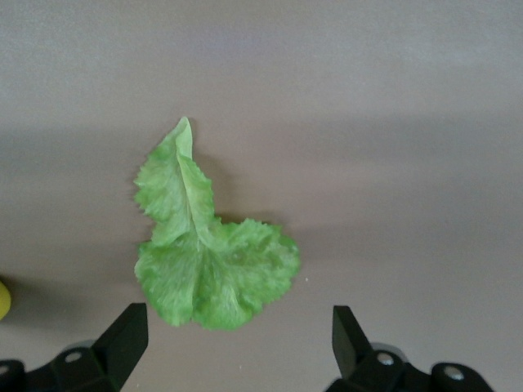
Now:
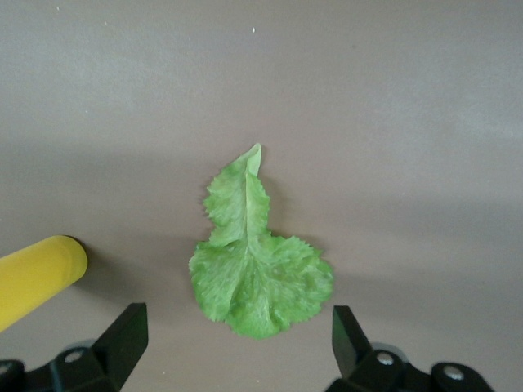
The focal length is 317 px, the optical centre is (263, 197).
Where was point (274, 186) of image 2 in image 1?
[215, 163]
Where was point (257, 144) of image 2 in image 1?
[184, 117]
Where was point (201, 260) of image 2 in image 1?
[148, 264]
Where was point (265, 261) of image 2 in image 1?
[222, 250]
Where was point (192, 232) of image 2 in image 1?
[130, 233]
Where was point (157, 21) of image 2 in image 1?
out of view
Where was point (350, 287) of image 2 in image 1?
[318, 255]
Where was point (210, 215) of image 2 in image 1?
[146, 211]
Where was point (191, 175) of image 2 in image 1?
[112, 168]
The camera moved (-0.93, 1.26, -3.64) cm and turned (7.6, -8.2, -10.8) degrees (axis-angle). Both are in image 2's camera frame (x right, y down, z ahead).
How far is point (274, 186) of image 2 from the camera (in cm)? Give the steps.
Same point in image 1: (215, 163)
Lens distortion: small
Corrected for the turn = (215, 163) rotated by (-7.6, 8.2, 10.8) degrees = (264, 201)
Parallax in y = 201 - 186 = 15 px
Pixels from centre = 201 - 197 = 4 px
Depth = (focal length · move down - pixels from centre · move ahead) / parallax = (317 · 1.26 - 4 · (-3.64)) / 15 = (399.42 - (-14.56)) / 15 = 413.98 / 15 = 27.6 cm
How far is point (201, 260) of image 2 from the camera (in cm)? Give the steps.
Same point in image 1: (148, 264)
Lens distortion: small
Corrected for the turn = (148, 264) rotated by (-7.6, 8.2, 10.8) degrees = (180, 287)
Parallax in y = 287 - 260 = 27 px
Pixels from centre = 287 - 197 = 90 px
Depth = (focal length · move down - pixels from centre · move ahead) / parallax = (317 · 1.26 - 90 · (-3.64)) / 27 = (399.42 - (-327.6)) / 27 = 727.02 / 27 = 26.9 cm
